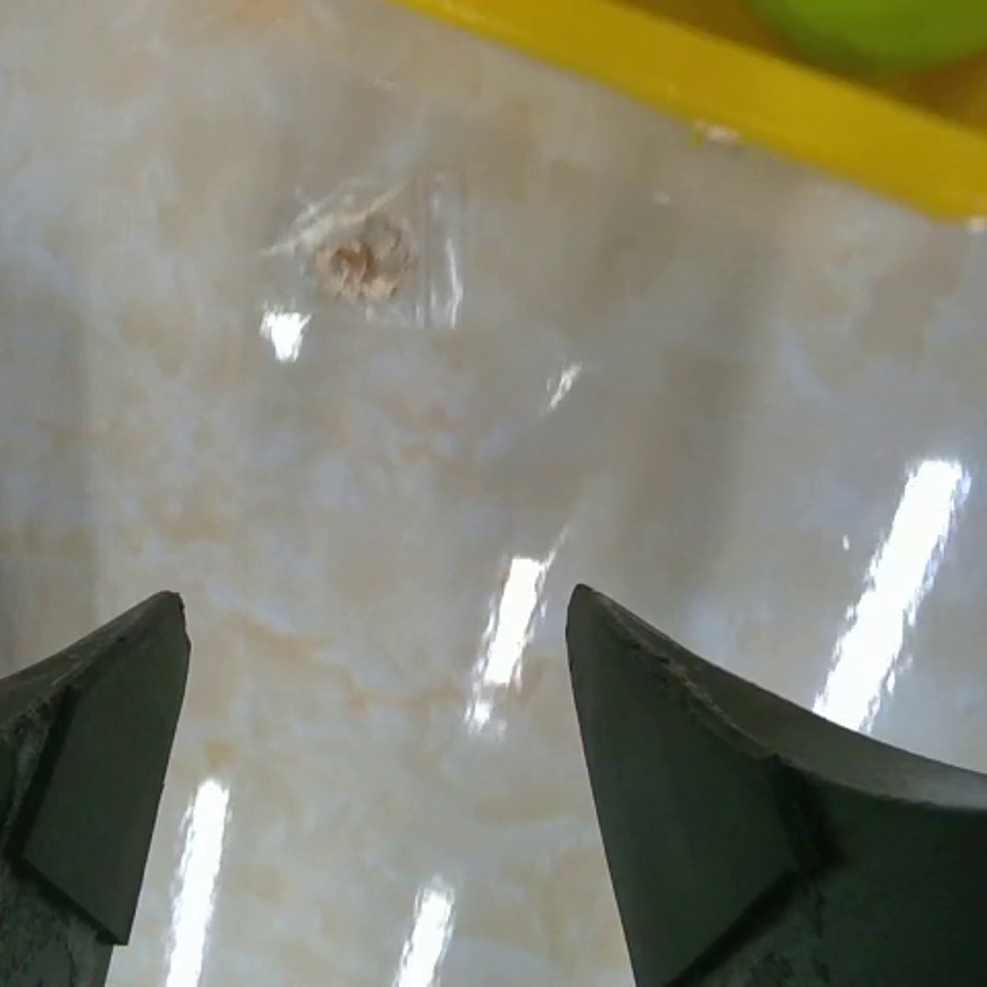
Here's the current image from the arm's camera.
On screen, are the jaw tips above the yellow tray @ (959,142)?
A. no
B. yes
A

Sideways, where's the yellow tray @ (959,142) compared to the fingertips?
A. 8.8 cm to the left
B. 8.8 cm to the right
B

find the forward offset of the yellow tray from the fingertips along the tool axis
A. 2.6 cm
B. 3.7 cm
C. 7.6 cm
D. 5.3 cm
B

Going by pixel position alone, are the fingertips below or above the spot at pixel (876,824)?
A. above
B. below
A

